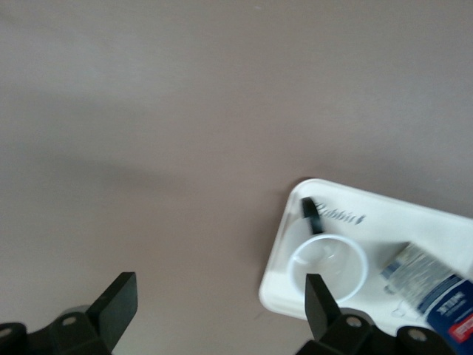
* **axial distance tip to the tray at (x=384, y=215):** 24.8 cm
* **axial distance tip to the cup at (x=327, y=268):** 25.5 cm
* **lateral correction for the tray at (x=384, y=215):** right
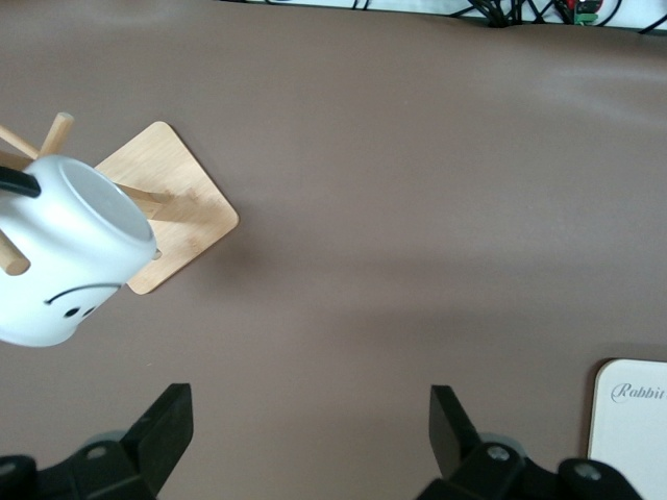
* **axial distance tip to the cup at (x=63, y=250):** 5.6 cm
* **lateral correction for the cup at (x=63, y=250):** left
